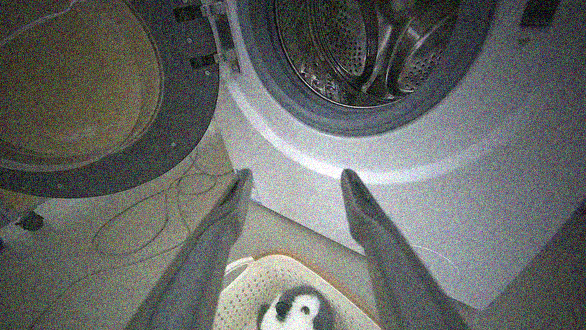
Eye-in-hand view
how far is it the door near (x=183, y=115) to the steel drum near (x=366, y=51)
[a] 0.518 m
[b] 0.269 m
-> a
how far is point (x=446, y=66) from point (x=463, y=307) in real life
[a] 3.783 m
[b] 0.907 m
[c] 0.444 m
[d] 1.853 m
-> c
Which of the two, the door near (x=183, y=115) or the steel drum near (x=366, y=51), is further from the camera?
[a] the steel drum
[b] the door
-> a
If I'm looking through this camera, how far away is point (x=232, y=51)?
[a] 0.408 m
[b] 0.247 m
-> a
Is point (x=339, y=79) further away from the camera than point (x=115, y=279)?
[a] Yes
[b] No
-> a
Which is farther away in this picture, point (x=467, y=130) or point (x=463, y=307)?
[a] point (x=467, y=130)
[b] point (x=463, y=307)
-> b
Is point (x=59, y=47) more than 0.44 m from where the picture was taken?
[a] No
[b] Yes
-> a
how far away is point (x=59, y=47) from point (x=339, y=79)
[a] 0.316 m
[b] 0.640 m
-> b
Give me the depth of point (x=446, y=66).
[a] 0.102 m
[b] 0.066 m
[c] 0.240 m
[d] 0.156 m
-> c
